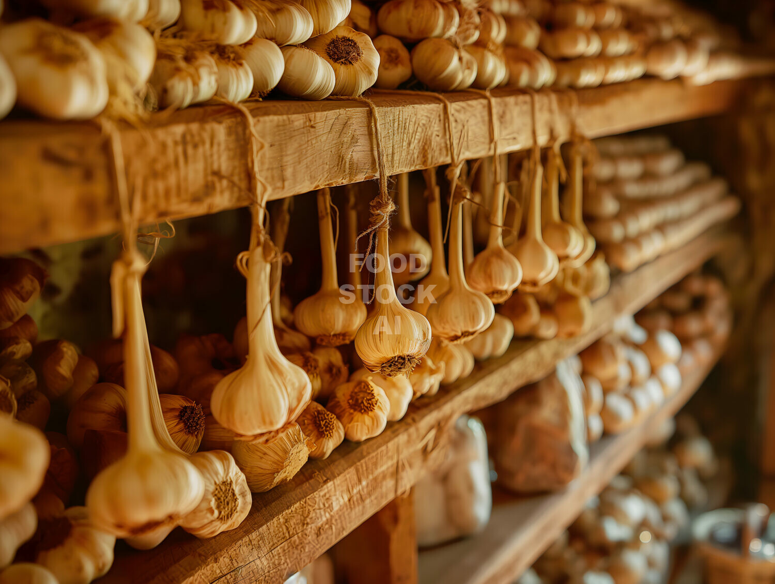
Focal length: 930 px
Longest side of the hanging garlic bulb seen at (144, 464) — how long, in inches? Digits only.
5.3
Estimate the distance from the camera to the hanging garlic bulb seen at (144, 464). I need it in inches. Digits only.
16.6
